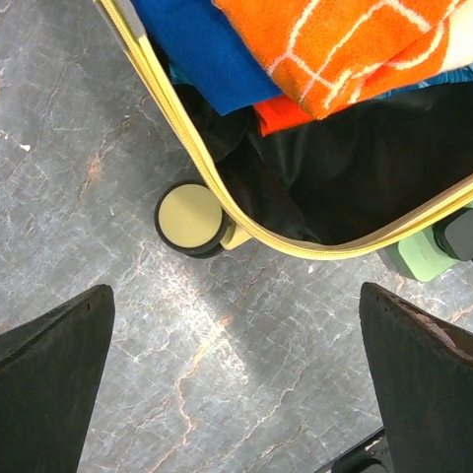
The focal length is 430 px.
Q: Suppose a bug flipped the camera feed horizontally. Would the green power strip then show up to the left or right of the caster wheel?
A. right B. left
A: B. left
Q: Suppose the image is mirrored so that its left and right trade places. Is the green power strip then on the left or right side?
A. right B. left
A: B. left
